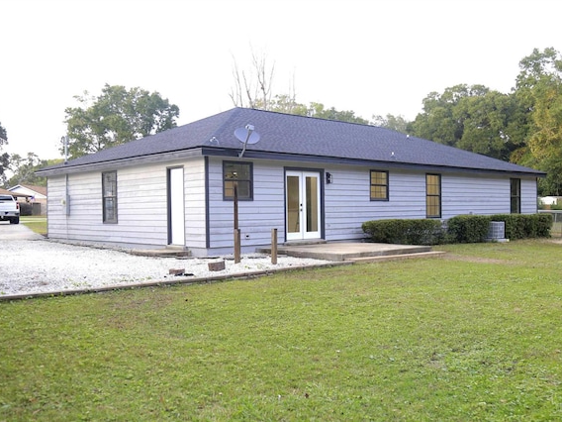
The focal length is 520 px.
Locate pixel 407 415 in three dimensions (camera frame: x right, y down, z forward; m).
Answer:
(0.78, 1.26, 3.20)

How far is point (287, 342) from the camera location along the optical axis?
4.77 metres

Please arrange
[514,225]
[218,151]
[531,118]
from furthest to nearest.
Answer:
[531,118]
[514,225]
[218,151]

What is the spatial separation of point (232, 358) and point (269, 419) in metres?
1.21

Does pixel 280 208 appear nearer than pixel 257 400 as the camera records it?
No

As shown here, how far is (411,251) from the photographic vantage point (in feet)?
40.3

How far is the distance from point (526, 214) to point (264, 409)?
1780 centimetres

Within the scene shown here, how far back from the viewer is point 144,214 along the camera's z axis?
13.7 meters

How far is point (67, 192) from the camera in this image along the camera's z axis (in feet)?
55.9

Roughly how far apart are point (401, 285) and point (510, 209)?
45.4ft

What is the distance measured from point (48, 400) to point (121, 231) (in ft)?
38.3

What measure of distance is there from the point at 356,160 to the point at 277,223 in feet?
9.78

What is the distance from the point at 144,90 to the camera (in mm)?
48080

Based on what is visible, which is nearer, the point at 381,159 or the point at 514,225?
the point at 381,159

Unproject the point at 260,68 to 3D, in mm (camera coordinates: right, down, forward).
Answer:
(-1503, -10533, 38568)

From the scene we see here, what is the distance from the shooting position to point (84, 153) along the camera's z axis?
4438 cm

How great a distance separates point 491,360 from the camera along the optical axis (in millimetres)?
4243

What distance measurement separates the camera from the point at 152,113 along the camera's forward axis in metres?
47.9

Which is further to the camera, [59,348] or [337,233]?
[337,233]

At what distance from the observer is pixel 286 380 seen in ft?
12.4

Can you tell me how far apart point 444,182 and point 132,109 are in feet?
120

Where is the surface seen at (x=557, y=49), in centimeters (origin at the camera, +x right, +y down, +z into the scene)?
(2091, -1223, 3910)

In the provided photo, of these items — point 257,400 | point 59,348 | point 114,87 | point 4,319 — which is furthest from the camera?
point 114,87
